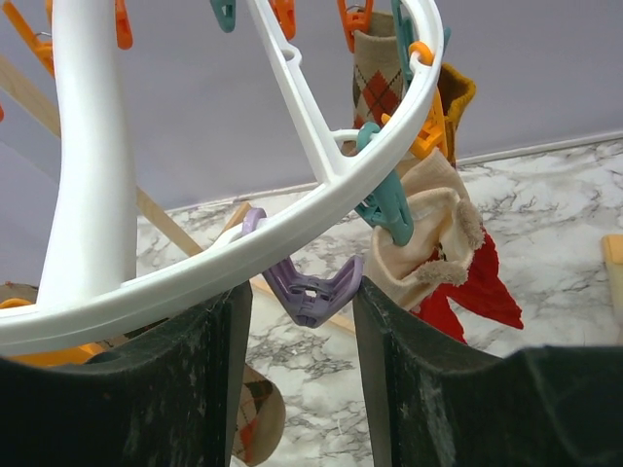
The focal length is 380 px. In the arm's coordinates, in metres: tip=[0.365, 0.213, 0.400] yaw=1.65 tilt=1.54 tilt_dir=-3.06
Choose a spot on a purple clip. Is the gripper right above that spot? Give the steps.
Purple clip: at (323, 297)
Spot straight below the gripper: (299, 286)
Gap right in the image ≈ 0.010 m
Gap up in the image ≈ -0.007 m
Image right, in the arm's axes = (cos(yaw), sin(yaw)) = (cos(1.65), sin(1.65)) = (-0.079, 0.997)
Image up, in the arm's axes = (-sin(yaw), cos(yaw)) = (-0.997, -0.079)
Move = gap right × image right + gap up × image up = 0.010 × (-0.079, 0.997) + (-0.007) × (-0.997, -0.079) = (0.006, 0.011) m
New position = tip + move = (0.365, 0.213) + (0.006, 0.011) = (0.371, 0.224) m
Length of the move = √(0.006² + 0.011²) = 0.013 m
Lined up (within 0.02 m)? 0.013 < 0.02, so yes
